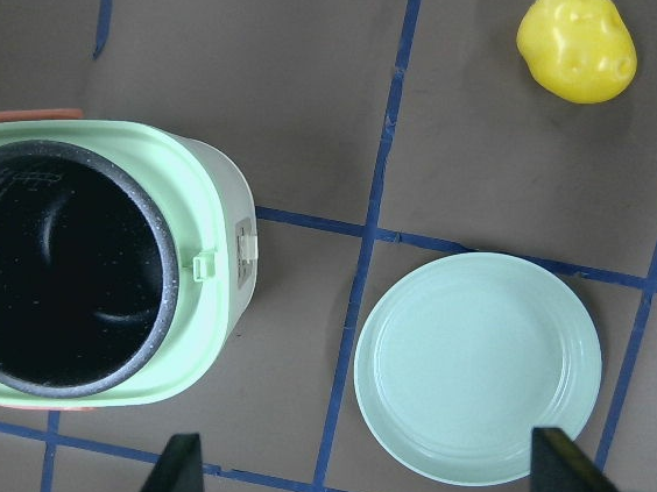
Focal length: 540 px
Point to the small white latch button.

x=246, y=251

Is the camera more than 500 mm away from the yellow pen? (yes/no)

No yellow pen in view, so I can't say.

